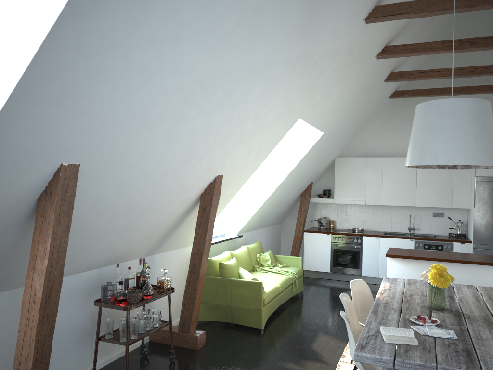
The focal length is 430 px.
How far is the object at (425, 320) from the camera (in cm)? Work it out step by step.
Endpoints: (411, 319), (439, 322)
Physical size ≈ 20.5 cm
Size in the image = √((439 - 411)² + (322 - 319)²) = 28 px
Depth = focal length × physical size / size in the image = 430 × 20.5 / 28 = 314.8 cm
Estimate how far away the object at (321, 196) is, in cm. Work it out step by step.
Endpoints: (314, 195), (329, 196)
Physical size ≈ 29.5 cm
Size in the image = √((329 - 314)² + (196 - 195)²) = 15 px
Depth = focal length × physical size / size in the image = 430 × 29.5 / 15 = 845.7 cm
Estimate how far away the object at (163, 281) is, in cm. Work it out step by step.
Endpoints: (164, 268), (163, 291)
Physical size ≈ 22.3 cm
Size in the image = √((164 - 163)² + (291 - 268)²) = 23 px
Depth = focal length × physical size / size in the image = 430 × 22.3 / 23 = 416.9 cm
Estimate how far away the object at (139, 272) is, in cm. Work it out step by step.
Endpoints: (140, 258), (136, 286)
Physical size ≈ 28.0 cm
Size in the image = √((140 - 136)² + (286 - 258)²) = 28 px
Depth = focal length × physical size / size in the image = 430 × 28.0 / 28 = 430.0 cm
